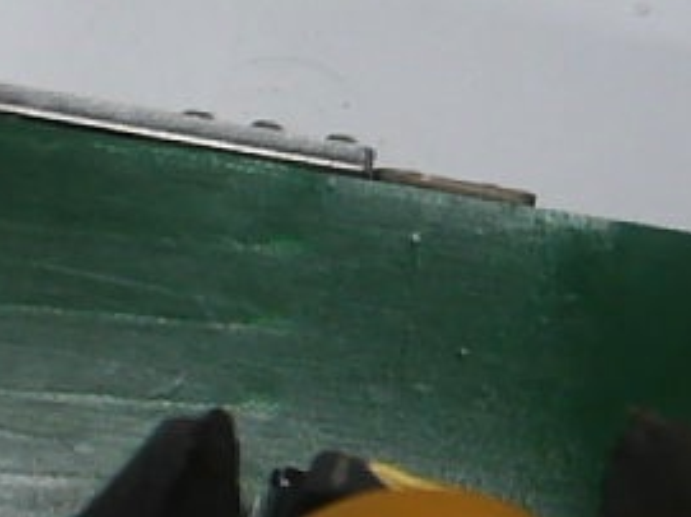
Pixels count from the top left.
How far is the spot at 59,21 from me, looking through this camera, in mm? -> 313 mm
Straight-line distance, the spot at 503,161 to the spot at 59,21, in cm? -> 11.6 cm
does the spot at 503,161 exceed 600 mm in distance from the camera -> no
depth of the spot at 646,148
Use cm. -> 32.7 cm
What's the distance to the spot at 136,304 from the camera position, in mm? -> 239 mm
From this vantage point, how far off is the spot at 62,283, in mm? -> 238 mm
